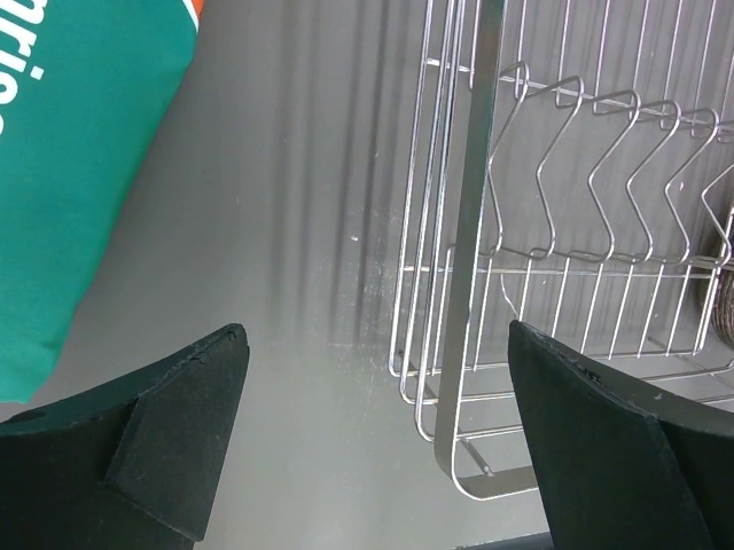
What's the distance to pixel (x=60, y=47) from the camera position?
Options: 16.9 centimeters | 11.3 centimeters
16.9 centimeters
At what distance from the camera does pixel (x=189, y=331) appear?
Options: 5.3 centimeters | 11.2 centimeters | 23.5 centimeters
23.5 centimeters
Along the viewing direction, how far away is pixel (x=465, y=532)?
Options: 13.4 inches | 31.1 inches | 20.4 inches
13.4 inches
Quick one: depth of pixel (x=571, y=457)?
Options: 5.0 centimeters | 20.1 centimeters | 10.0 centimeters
10.0 centimeters
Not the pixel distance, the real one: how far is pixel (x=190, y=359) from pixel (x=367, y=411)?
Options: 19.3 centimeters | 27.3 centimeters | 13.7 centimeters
19.3 centimeters
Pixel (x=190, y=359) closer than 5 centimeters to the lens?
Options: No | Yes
No
